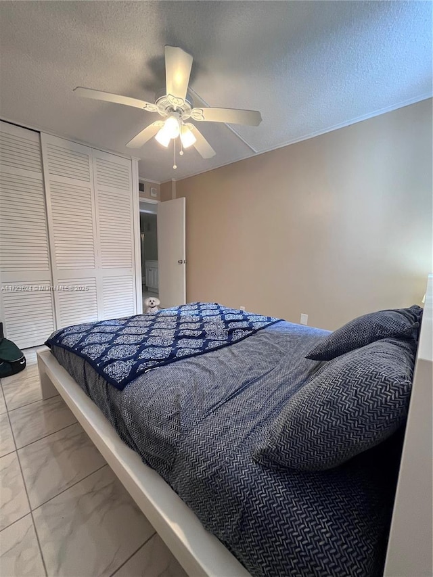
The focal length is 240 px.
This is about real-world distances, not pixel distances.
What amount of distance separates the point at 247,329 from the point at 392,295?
1.55 metres

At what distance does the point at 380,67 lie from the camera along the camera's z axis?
1.68 meters

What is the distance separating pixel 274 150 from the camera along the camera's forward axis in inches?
114

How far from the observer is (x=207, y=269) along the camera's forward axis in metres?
3.85

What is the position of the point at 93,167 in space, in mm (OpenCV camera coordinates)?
(-1560, -1530, 2969)

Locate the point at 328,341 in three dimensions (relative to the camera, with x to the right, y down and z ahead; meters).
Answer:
(0.53, 0.25, 1.12)

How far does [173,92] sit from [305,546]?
2.17m

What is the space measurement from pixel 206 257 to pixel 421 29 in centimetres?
299

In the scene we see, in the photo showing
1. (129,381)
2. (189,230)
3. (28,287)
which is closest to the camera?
(129,381)

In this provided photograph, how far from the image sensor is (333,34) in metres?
1.43

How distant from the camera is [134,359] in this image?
1220 millimetres

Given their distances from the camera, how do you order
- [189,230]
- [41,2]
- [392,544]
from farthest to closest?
[189,230]
[41,2]
[392,544]

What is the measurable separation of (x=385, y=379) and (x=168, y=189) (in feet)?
14.5

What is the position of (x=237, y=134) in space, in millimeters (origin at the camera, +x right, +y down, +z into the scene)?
(232, -1678, 2557)

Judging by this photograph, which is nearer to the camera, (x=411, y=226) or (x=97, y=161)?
(x=411, y=226)

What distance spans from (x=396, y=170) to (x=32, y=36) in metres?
2.91

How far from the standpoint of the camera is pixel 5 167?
2418 mm

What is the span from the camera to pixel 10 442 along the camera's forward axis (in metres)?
1.43

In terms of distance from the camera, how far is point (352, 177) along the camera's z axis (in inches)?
94.3

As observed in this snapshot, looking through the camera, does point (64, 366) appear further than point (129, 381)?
Yes

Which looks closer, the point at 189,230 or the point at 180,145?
the point at 180,145

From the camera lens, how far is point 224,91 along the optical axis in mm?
1899

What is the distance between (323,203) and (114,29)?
2.25 metres
